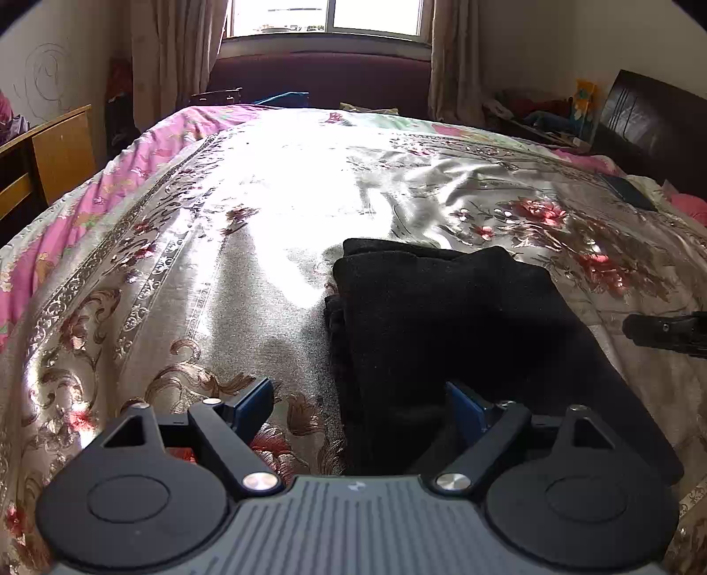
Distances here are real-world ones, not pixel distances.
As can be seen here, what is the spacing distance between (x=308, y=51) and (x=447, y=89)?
896 millimetres

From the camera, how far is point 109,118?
4.536 feet

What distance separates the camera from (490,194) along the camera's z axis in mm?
487

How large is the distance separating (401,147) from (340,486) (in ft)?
2.29

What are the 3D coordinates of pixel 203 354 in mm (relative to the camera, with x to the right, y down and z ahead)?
(-101, 32, 201)

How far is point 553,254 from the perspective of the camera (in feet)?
1.17

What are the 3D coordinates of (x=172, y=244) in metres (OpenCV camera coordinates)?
(-0.183, -0.061, 0.290)

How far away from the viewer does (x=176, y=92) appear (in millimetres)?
1414

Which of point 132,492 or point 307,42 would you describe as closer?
point 132,492

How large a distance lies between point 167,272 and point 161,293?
1.11 inches

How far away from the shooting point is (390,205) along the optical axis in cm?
39.9

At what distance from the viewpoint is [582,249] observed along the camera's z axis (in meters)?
0.38

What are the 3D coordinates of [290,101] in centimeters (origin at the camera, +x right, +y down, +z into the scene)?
(-32.9, -104.9, 143.5)

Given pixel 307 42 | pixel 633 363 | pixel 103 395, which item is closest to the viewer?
pixel 103 395

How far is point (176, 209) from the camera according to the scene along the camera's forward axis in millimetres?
349

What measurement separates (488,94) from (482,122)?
0.23 m

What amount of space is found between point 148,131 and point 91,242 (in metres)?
0.68

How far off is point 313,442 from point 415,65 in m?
2.18

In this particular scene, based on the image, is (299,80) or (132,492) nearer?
(132,492)

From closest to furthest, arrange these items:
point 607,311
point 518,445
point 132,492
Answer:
point 132,492 < point 518,445 < point 607,311

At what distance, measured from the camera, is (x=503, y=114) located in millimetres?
1607

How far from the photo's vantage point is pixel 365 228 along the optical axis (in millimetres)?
335

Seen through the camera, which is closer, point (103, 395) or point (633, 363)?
point (103, 395)
